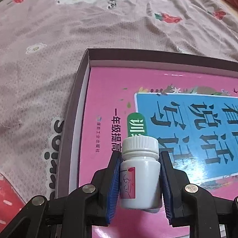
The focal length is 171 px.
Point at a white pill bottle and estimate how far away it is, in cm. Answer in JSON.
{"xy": [140, 178], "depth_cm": 9.5}
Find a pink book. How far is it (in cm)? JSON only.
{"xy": [172, 121], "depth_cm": 18.8}
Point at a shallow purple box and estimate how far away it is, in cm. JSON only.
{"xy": [78, 99], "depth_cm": 16.9}
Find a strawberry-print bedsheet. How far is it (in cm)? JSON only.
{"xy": [7, 60], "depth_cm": 19.8}
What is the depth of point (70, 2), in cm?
36.2
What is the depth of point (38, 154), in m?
0.144
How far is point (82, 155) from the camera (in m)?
0.148
